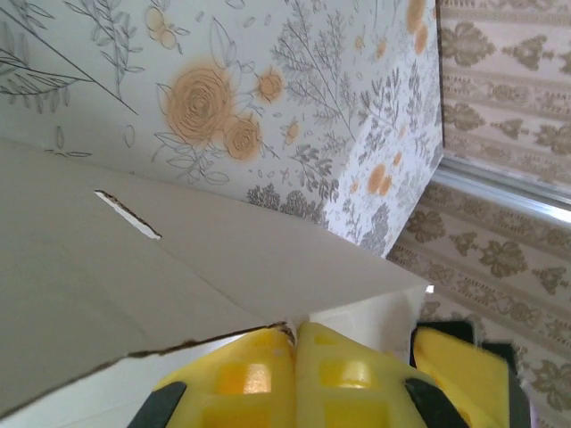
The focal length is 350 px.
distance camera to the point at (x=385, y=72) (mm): 342
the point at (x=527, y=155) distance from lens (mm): 529
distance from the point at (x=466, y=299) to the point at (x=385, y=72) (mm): 419
